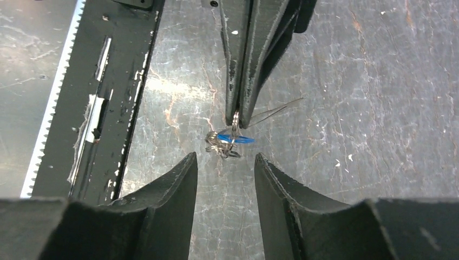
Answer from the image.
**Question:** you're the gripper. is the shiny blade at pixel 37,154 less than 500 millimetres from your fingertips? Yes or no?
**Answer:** Yes

